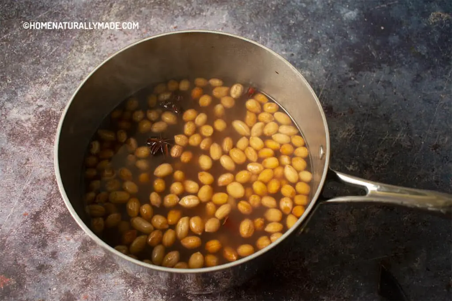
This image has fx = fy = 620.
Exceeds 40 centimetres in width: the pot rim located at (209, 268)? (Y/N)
N

